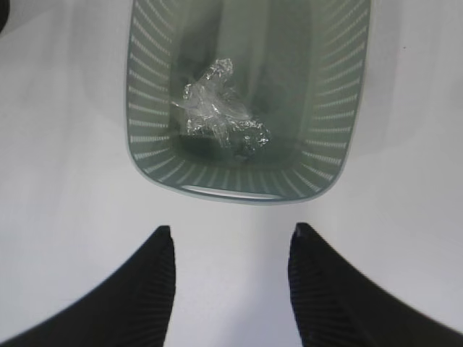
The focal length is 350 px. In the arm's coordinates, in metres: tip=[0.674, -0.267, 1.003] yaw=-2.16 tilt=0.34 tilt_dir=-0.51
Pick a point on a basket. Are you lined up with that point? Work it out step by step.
Basket: at (145, 156)
Where the gripper would land: (231, 171)
Error right in the picture: about -0.061 m
Error up in the picture: about 0.016 m
Picture right, in the arm's axes = (cos(yaw), sin(yaw)) = (cos(-2.16), sin(-2.16)) = (-0.556, -0.831)
Picture up, in the arm's axes = (-sin(yaw), cos(yaw)) = (0.831, -0.556)
Move = error right * picture right + error up * picture up = -0.061 * (-0.556, -0.831) + 0.016 * (0.831, -0.556) = (0.047, 0.042) m
Goal = tip + move = (0.674, -0.267) + (0.047, 0.042) = (0.721, -0.225) m
Distance to move = sqrt(0.047^2 + 0.042^2) = 0.063 m
Lined up (within 0.02 m)? 0.063 >= 0.02, so no
